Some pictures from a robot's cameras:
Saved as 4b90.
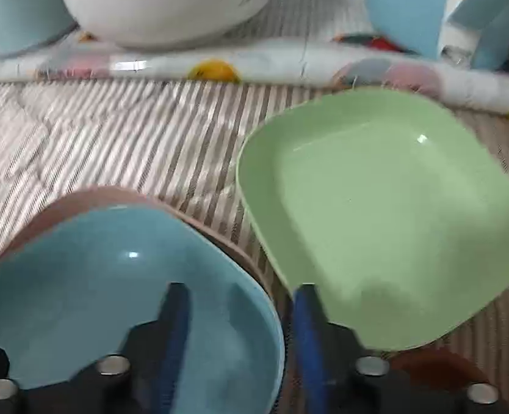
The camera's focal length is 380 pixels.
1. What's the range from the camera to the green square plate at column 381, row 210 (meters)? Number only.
0.203
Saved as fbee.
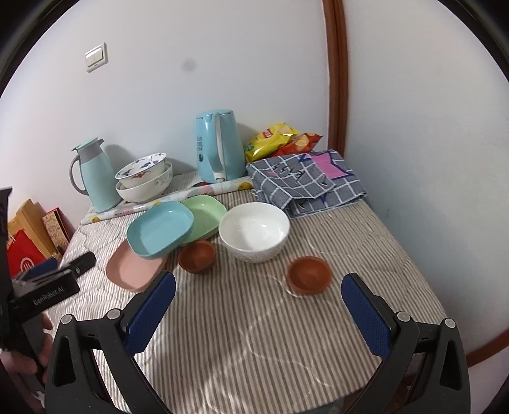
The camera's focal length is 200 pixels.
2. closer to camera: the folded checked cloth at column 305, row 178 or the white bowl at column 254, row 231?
white bowl
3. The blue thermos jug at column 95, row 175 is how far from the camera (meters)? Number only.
0.446
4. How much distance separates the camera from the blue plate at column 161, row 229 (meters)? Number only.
0.380
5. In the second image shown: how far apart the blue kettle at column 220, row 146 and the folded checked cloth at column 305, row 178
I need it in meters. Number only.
0.234
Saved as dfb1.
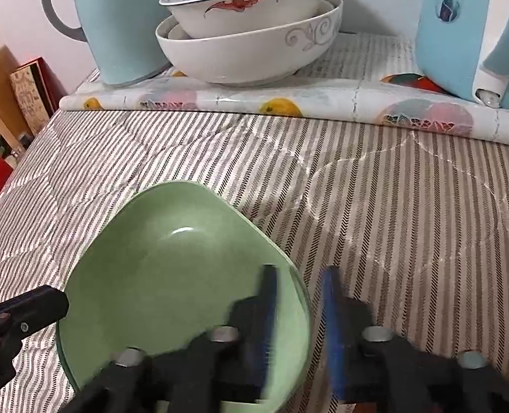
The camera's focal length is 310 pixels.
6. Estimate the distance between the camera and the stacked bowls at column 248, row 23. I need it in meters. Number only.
0.228
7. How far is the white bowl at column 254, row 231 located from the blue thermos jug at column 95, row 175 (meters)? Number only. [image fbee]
0.531
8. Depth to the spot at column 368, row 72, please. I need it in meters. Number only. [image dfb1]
0.286
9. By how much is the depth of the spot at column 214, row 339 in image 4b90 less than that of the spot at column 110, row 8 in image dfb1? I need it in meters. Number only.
0.136
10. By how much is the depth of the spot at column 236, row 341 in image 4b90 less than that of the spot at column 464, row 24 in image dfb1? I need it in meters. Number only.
0.036
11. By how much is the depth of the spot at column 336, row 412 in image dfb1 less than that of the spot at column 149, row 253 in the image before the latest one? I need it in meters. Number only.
0.195
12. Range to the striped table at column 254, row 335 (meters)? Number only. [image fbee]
0.249
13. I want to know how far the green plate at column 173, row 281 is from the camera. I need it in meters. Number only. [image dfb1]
0.181
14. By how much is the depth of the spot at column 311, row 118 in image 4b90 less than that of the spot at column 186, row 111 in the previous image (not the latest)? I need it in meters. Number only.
0.322
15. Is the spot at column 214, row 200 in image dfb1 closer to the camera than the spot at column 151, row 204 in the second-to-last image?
yep
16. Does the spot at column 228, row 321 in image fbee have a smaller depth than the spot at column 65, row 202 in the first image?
nope
